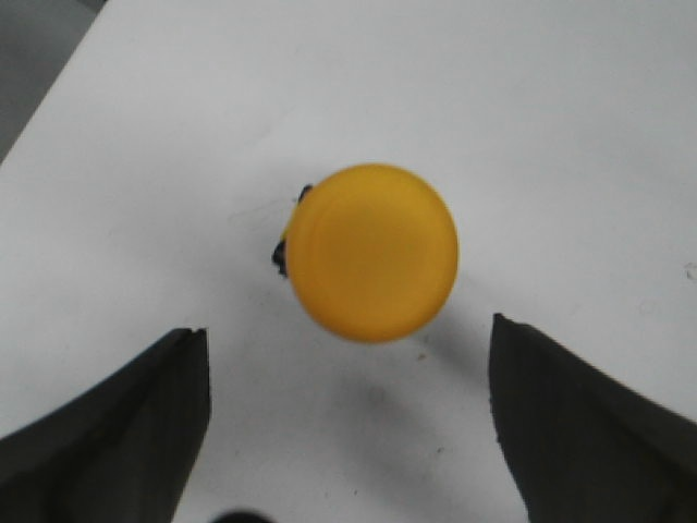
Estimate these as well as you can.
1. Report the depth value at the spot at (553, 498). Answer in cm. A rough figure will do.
9 centimeters.
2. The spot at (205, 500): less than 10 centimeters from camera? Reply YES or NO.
NO.
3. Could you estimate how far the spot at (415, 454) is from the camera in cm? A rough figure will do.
19 centimeters.
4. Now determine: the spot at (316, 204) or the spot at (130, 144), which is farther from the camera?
The spot at (130, 144).
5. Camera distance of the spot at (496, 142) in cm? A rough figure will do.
20 centimeters.
